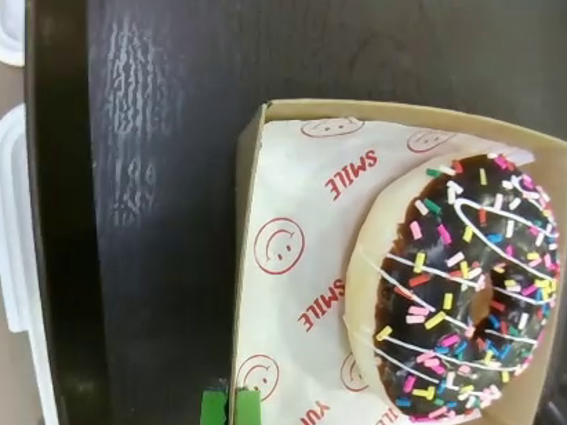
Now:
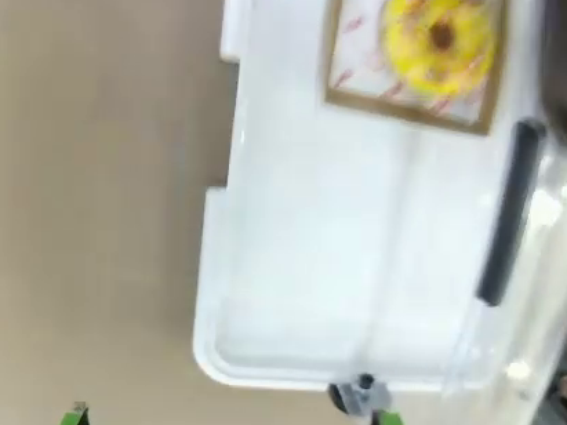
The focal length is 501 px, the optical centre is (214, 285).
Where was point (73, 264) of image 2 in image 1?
out of view
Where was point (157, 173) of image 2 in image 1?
out of view
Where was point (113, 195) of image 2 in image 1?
out of view
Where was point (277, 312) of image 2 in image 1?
out of view
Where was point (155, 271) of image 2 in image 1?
out of view
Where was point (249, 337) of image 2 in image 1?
out of view
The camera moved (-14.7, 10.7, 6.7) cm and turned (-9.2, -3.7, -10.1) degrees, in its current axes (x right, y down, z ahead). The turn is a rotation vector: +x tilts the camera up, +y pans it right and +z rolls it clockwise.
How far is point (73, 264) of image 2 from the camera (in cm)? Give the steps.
Match in image 1: out of view, so can't triangulate
Depth ≈ 42.7 cm
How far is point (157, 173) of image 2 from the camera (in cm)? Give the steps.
Match in image 1: out of view, so can't triangulate
Depth ≈ 39.3 cm
